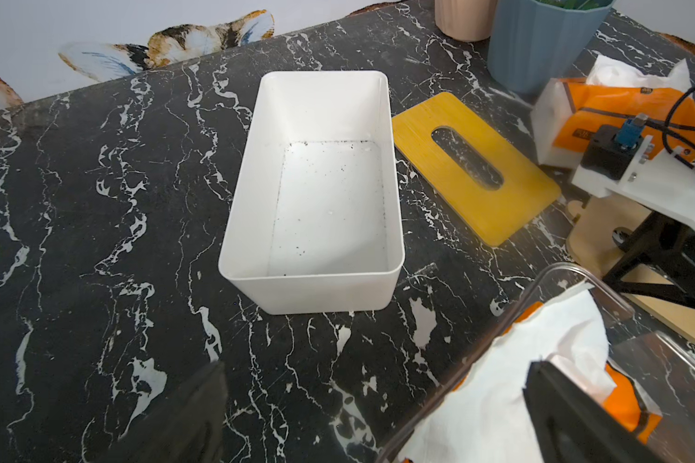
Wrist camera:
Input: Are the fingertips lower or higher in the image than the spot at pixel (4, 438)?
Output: higher
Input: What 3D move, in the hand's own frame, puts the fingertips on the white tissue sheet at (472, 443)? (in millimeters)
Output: right: 47mm, down: 87mm and forward: 28mm
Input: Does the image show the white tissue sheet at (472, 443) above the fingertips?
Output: no
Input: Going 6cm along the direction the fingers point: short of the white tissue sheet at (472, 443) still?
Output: no
